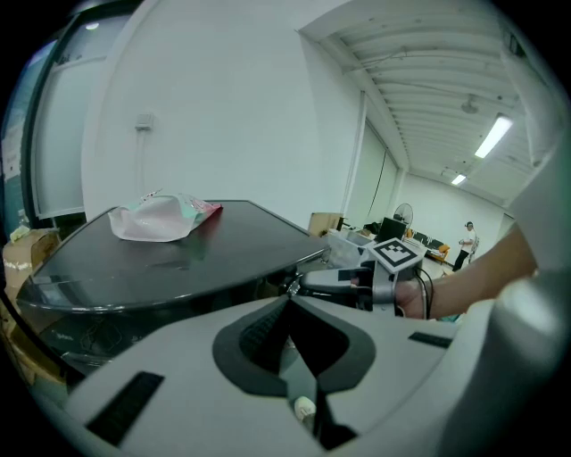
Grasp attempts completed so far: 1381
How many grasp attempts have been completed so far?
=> 1381 grasp attempts have been completed so far.
how far the surface at x=326, y=276 from the pouch at pixel x=161, y=218
No need to be exact. Reply in plain English.
=> Close to 11in.
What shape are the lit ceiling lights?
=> Long, thin rectangles
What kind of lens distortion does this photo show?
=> Fisheye, wide-angle distortion
How far from the camera would you say the surface at x=291, y=165 is? No need to be exact. Reply in plain English.
=> About 39in from the camera.
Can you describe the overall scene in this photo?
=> A gripper is in the foreground, near a glossy dark table with a crumpled, light-coloured bag or wrapper on it. To the right, someone's arm reaches in beside a device carrying a black-and-white square marker. Behind them is a white-walled room with a fan and a person standing in the distance.
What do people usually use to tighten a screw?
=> A screwdriver
Distance of the pouch at pixel x=161, y=218 from the lens? No need to be exact. Reply in plain English.
=> Roughly 7in from the viewpoint.
